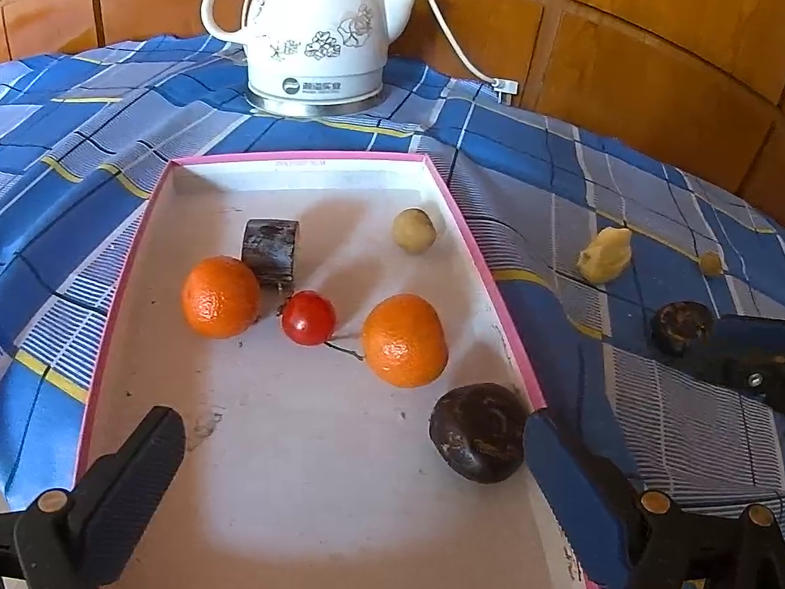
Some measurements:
Q1. To place the tray @ (313, 557) at the dark round fruit @ (475, 427), which direction across the image would it travel, left or right?
A1. Right.

Q2. From the white teapot-shaped kettle @ (320, 30) to the dark round fruit @ (475, 427): what is the 3D move in camera-relative left/right, up/down and forward/back?
A2. Right: 7.9 cm, down: 29.0 cm and back: 18.4 cm.

Q3. As the image shows it, is the dark round fruit @ (475, 427) left or right of the red tomato @ (309, 321)?
A3. Right.

Q4. Quick one: the red tomato @ (309, 321) wider than 1 cm?
A4. Yes.

Q5. Does the red tomato @ (309, 321) need to move down or up in the image so that it reaches the small pale fruit @ (413, 232)?
A5. Up.

Q6. If the small pale fruit @ (413, 232) had to go to where the tray @ (313, 557) is, what would the move be in the camera's left/right, up/down and forward/back directions?
A6. Left: 5.1 cm, down: 13.6 cm and back: 11.2 cm.

